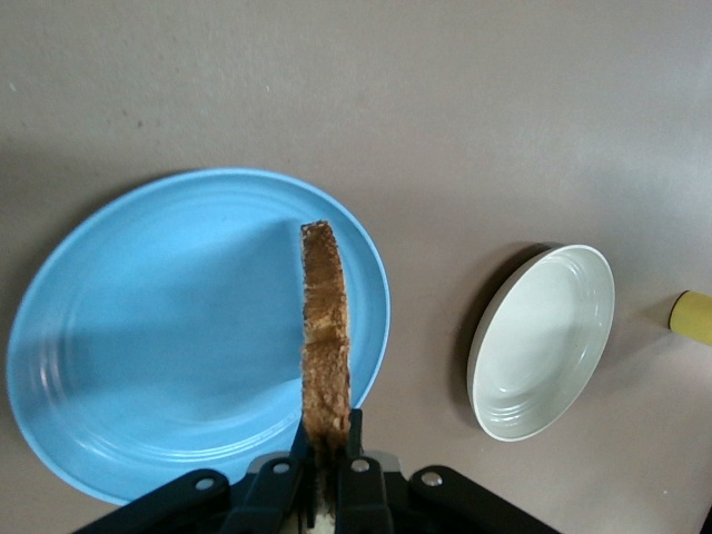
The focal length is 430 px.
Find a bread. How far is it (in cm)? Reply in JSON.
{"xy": [324, 334], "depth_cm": 14.3}
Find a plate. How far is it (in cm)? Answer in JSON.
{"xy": [145, 334], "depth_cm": 22.7}
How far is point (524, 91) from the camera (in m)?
0.332
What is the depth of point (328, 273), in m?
0.159
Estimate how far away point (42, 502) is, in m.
0.233
